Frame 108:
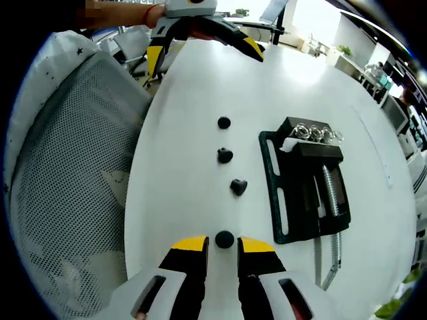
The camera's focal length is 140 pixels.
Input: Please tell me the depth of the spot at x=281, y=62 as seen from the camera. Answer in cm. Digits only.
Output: 33.4
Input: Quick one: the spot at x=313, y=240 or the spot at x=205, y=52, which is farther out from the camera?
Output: spot at x=205, y=52
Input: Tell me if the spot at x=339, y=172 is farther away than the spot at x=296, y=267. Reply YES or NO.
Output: YES
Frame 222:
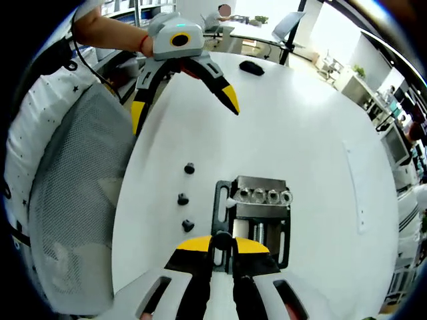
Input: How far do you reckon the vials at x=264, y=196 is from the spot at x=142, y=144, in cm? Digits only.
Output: 25.1
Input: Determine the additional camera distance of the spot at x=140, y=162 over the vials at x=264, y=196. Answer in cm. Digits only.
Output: 5.7
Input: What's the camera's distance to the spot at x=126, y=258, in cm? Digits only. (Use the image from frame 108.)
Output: 12.1
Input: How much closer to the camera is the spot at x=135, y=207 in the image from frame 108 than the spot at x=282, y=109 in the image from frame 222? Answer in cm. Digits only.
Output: 19.3
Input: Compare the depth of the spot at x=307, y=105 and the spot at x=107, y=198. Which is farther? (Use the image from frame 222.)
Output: spot at x=307, y=105
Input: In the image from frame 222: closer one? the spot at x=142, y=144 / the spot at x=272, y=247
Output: spot at x=272, y=247
